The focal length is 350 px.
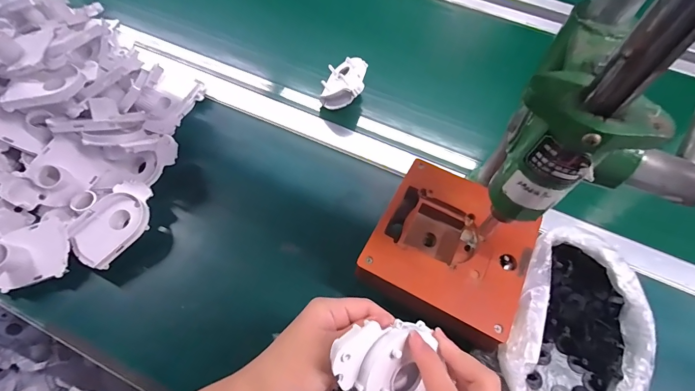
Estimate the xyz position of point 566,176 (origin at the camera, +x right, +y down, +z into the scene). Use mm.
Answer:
(132, -12, 211)

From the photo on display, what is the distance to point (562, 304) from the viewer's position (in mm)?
379

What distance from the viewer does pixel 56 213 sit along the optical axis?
16.06 inches

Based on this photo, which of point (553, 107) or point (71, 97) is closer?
point (553, 107)

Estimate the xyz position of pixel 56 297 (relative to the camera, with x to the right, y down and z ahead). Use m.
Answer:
(-0.315, 0.111, 0.382)

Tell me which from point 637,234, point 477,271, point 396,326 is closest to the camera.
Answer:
point 396,326

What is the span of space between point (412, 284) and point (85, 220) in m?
0.367

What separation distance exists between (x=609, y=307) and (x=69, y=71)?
676 millimetres

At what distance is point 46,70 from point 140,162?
142 mm

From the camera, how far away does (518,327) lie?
0.332 metres

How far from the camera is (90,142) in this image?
39.4 centimetres

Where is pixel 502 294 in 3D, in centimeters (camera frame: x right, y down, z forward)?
(14.7, 9.4, 33.5)

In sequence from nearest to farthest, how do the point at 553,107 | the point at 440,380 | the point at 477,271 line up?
the point at 553,107 < the point at 440,380 < the point at 477,271

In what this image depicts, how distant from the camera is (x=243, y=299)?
1.348ft

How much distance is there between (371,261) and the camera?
347mm

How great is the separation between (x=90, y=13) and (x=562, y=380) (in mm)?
746

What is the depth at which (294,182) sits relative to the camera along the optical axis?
48.4 centimetres

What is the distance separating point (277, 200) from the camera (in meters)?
0.465

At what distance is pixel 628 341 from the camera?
0.362 meters

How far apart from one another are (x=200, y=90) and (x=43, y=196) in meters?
0.227

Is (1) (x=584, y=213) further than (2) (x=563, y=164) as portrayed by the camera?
Yes

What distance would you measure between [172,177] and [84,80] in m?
0.147

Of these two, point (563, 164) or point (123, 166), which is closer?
point (563, 164)
